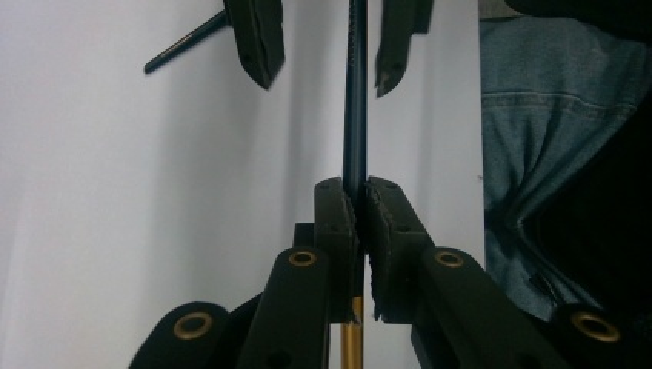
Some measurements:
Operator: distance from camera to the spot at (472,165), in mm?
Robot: The depth of the spot at (472,165) is 191 mm.
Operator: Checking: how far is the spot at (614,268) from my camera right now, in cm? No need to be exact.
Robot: The distance between the lens and the spot at (614,268) is 25 cm.
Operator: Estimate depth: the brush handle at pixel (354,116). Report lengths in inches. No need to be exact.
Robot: The z-distance from the camera to the brush handle at pixel (354,116) is 4 in.
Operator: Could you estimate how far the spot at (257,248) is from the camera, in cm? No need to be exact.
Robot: The spot at (257,248) appears at a camera distance of 20 cm.
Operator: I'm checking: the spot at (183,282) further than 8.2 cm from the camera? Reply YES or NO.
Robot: YES.
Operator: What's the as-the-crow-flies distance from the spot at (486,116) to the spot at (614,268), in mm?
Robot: As the crow flies, the spot at (486,116) to the spot at (614,268) is 147 mm.
